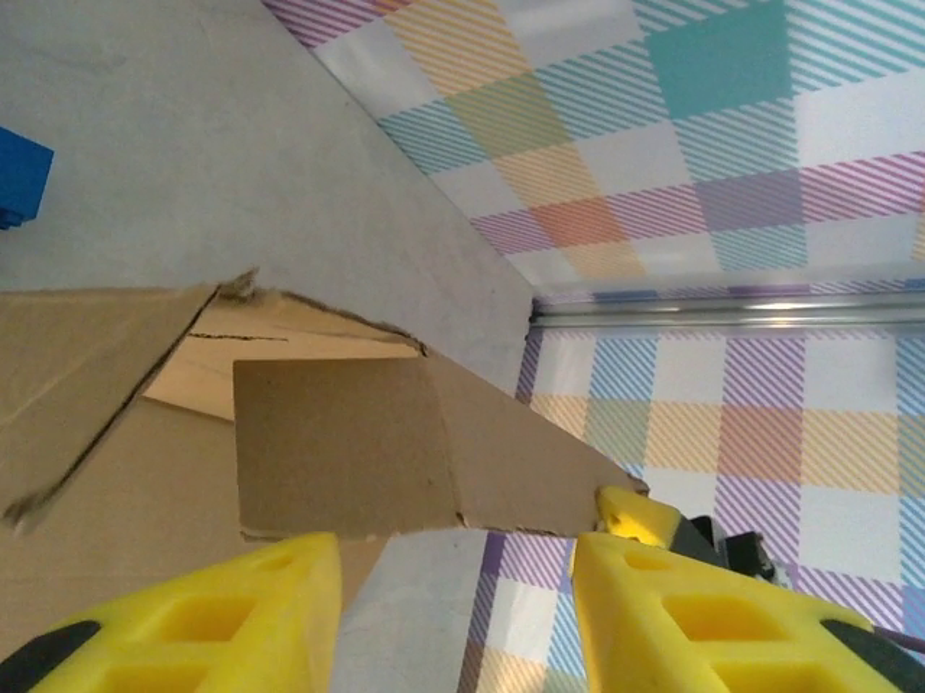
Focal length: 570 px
- Does hugging the left side of the frame give less or more clearance from the box located at <184, 425> than hugging the right side?
- less
- If a hand at the photo's centre retreats from the blue block located at <23, 159>, does it go left or right?
- right
- If the box located at <184, 425> must leave the photo by the nearest side, which way does it travel, left or right?
- left
